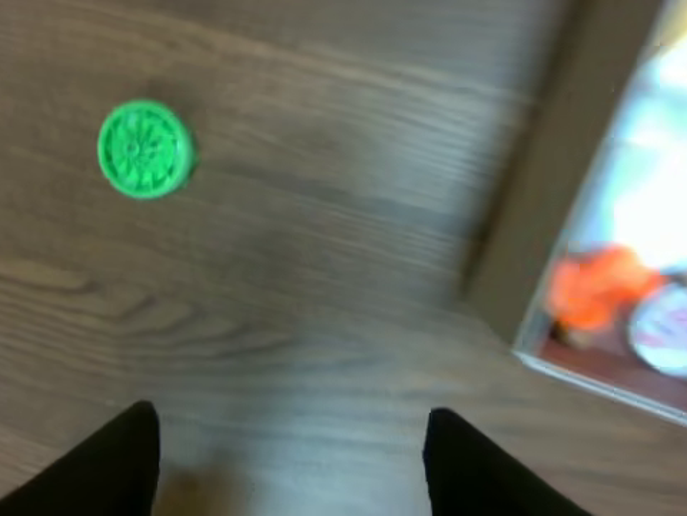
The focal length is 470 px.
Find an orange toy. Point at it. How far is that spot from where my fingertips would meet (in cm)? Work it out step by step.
Where the fingertips would meet: at (290, 424), depth ≈ 9.5 cm
Orange toy: at (603, 280), depth ≈ 20.5 cm
Ahead = object depth − fingertip depth = 20.5 − 9.5 = 11.0 cm
Right of the fingertips ≈ 13.8 cm
Down from the fingertips ≈ -2.5 cm
Distance = √(ahead² + right² + down²) = √(11.0² + 13.8² + (-2.5)²) = 17.8 cm
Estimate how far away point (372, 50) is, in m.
0.25
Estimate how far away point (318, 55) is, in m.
0.25
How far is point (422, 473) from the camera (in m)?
0.28
